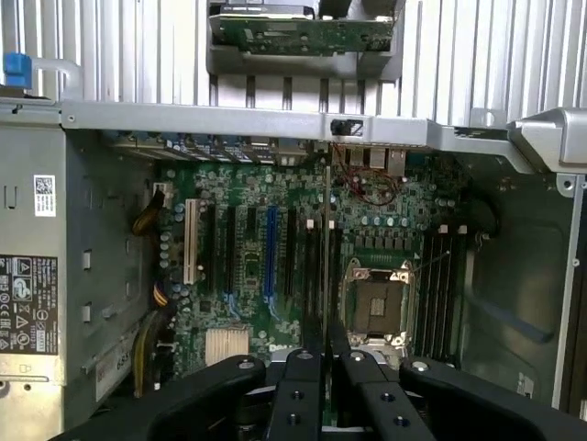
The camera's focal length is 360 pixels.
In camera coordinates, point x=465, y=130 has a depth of 24.0 cm.
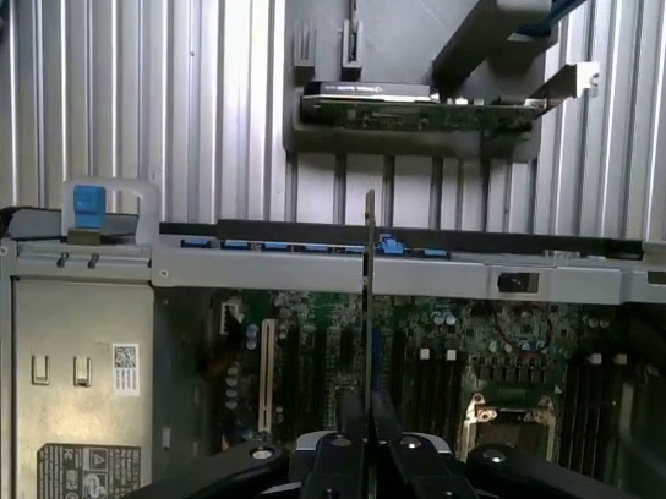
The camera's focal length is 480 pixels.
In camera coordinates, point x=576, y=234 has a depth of 40.4 cm.
